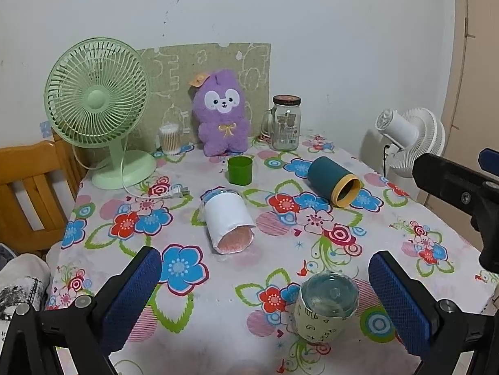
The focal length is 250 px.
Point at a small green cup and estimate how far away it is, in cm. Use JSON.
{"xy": [239, 170], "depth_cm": 50.0}
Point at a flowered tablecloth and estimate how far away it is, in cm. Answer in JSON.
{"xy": [220, 300], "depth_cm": 28.7}
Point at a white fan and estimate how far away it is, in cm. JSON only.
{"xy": [411, 137], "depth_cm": 80.1}
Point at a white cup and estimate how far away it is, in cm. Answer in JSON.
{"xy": [229, 221], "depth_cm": 33.4}
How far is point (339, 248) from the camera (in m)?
0.37
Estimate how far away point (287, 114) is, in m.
0.63
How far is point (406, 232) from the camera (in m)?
0.39
